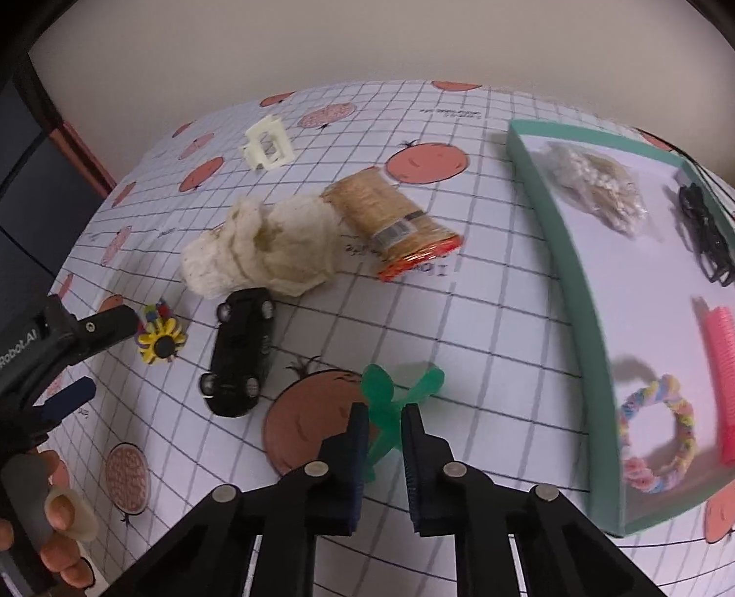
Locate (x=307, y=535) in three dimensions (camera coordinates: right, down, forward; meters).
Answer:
(-0.014, 0.052, 0.051)

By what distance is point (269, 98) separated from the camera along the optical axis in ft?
1.386

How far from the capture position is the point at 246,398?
0.434 ft

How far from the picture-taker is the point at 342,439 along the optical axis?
0.091 m

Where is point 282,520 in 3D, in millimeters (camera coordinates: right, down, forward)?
(-21, 50, 53)

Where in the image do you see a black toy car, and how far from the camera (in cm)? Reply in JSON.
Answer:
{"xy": [241, 352], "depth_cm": 14.4}

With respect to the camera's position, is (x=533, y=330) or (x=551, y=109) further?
(x=551, y=109)

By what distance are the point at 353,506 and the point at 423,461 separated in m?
0.027

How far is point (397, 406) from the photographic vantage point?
131 mm

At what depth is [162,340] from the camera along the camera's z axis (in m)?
0.165

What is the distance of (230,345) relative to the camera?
0.147 m

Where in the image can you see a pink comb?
(728, 379)

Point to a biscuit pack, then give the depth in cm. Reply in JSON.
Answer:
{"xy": [393, 223], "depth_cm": 16.4}

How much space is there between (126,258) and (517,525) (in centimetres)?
42.1

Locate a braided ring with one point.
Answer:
[657, 433]

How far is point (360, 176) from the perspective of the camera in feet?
0.654

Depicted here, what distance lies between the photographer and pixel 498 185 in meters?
0.202

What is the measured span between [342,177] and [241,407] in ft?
0.636

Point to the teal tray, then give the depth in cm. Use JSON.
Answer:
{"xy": [562, 262], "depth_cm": 14.6}

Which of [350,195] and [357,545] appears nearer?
[357,545]

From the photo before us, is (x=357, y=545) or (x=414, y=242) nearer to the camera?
(x=357, y=545)

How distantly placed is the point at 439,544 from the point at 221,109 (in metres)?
0.719
